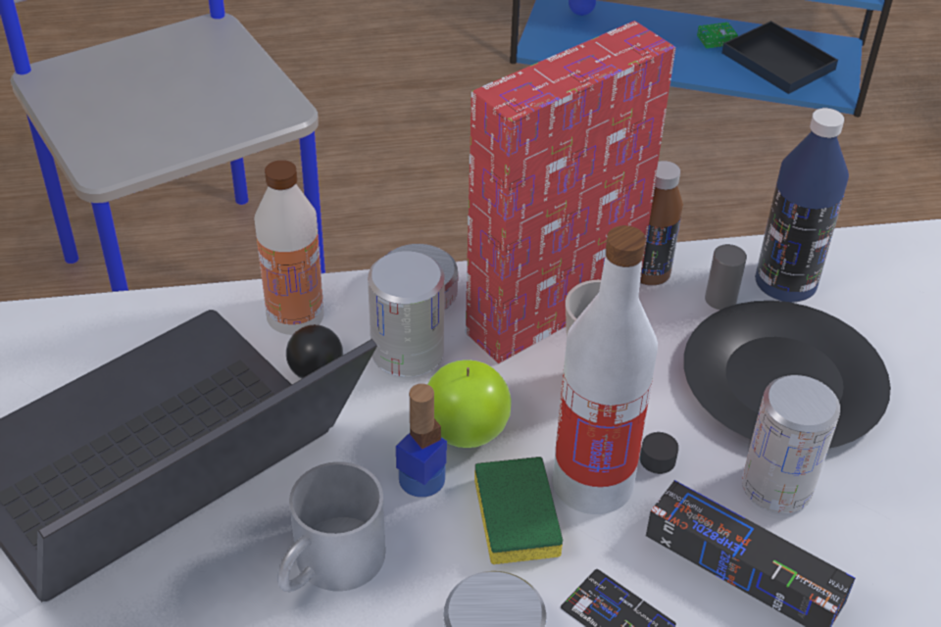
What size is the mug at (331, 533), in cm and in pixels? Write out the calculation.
True size ~ 10.9 cm
Opposite edges: (331, 462), (331, 590)
Size in pixels = 590 - 462 = 128 px
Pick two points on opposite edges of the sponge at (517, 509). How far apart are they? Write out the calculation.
True size ~ 6.6 cm
Opposite edges: (481, 517), (553, 503)
Size in pixels = sqrt((553 - 481)**2 + (517 - 503)**2) = 73 px
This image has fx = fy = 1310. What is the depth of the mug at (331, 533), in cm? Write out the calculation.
Depth = focal length * true size / size in pixels = 1310 * 10.9 / 128 = 111.6 cm
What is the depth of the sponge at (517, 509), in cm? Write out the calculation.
Depth = focal length * true size / size in pixels = 1310 * 6.6 / 73 = 118.4 cm
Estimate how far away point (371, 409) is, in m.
1.284
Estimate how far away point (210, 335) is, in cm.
133.4
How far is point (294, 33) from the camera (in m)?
3.324
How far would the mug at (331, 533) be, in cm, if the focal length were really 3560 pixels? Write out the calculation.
Depth = focal length * true size / size in pixels = 3560 * 10.9 / 128 = 303.2 cm
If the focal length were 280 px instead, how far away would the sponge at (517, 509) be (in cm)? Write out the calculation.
Depth = focal length * true size / size in pixels = 280 * 6.6 / 73 = 25.3 cm
